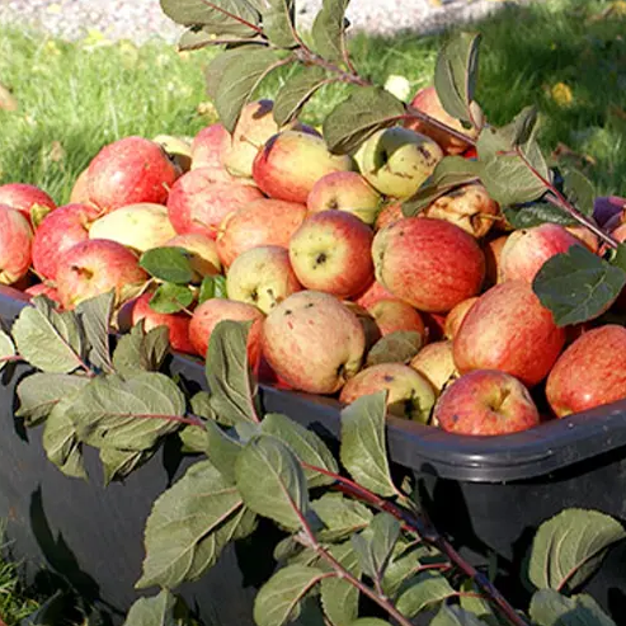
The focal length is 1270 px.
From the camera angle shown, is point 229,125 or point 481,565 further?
point 229,125

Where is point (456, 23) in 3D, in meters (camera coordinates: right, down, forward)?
(0.59, -1.18, 5.16)

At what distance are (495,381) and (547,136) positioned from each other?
259 cm

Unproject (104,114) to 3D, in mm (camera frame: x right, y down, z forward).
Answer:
(-674, -642, 4132)

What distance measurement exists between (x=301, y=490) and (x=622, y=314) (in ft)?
2.30

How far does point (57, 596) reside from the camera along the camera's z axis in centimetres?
227

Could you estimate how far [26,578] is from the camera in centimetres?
240

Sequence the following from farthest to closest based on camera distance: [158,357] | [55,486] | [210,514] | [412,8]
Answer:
[412,8]
[55,486]
[158,357]
[210,514]

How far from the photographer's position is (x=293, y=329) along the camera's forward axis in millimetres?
1768

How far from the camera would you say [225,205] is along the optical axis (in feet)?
7.13

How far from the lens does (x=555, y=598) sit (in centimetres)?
126

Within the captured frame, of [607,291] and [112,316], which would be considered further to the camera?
[112,316]

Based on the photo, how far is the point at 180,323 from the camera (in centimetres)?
201

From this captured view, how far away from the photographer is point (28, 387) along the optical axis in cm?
179

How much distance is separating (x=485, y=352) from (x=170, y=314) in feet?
1.82

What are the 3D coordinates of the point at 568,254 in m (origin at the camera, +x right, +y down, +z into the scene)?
(0.32, -0.07, 1.59)

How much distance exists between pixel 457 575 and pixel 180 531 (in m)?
0.35

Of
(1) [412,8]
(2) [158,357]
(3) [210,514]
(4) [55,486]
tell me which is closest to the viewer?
(3) [210,514]

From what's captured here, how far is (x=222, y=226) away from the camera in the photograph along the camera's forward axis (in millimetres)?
2143

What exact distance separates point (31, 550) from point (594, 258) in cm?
126

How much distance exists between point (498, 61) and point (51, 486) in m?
2.85

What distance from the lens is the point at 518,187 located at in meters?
1.68

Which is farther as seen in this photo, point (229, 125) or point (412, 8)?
point (412, 8)
